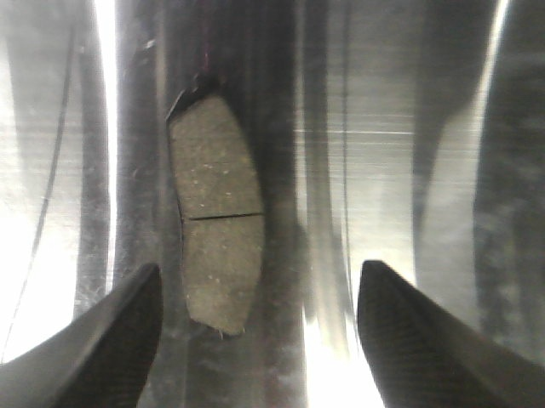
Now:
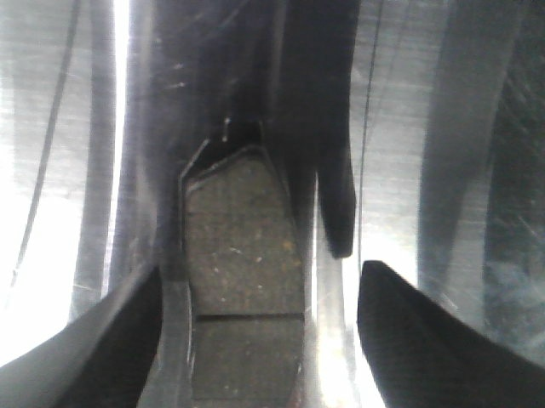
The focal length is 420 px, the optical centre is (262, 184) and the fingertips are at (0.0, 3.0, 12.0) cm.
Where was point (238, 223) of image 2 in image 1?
[208, 145]
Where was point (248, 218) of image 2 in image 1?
[214, 141]
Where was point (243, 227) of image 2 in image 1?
[212, 148]
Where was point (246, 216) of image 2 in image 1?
[213, 139]
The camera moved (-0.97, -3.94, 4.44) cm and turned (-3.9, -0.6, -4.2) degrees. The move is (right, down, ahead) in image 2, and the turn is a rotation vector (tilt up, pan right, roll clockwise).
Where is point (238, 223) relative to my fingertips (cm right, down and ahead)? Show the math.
Same point in image 1: (208, 145)
Lens distortion: small
With the camera's turn undone = (208, 145) rotated by (3.9, 0.6, 4.2) degrees = (216, 112)
Shift in y = 112 - 223 = -111 px
Pixels from centre = 112 - 184 = -72 px
Depth = (focal length × move down - pixels from centre × move ahead) / shift = (420 × (-3.94) - (-72) × 4.44) / (-111) = (-1654.8 - (-319.68)) / (-111) = -1335.12 / (-111) = 12.0 cm
Right of the camera = (x - centre x) × depth / focal length = (238 - 262) × 12.0 / 420 = -0.7 cm
Down from the camera = (y - centre y) × depth / focal length = (223 - 184) × 12.0 / 420 = 1.1 cm
Offset = (right, down, depth) - fingertips = (-0.7, 1.1, 12.0) - (0.0, 3.0, 12.0) = (-0.7, -1.9, 0.0) cm
Between the fingers? maybe
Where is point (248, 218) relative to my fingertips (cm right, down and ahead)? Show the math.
Same point in image 1: (214, 141)
Lens distortion: small
With the camera's turn undone = (214, 141) rotated by (3.9, 0.6, 4.2) degrees = (222, 109)
Shift in y = 109 - 218 = -109 px
Pixels from centre = 109 - 184 = -75 px
Depth = (focal length × move down - pixels from centre × move ahead) / shift = (420 × (-3.94) - (-75) × 4.44) / (-109) = (-1654.8 - (-333)) / (-109) = -1321.8 / (-109) = 12.1 cm
Right of the camera = (x - centre x) × depth / focal length = (248 - 262) × 12.1 / 420 = -0.4 cm
Down from the camera = (y - centre y) × depth / focal length = (218 - 184) × 12.1 / 420 = 1.0 cm
Offset = (right, down, depth) - fingertips = (-0.4, 1.0, 12.1) - (0.0, 3.0, 12.0) = (-0.4, -2.0, 0.1) cm
Between the fingers? no
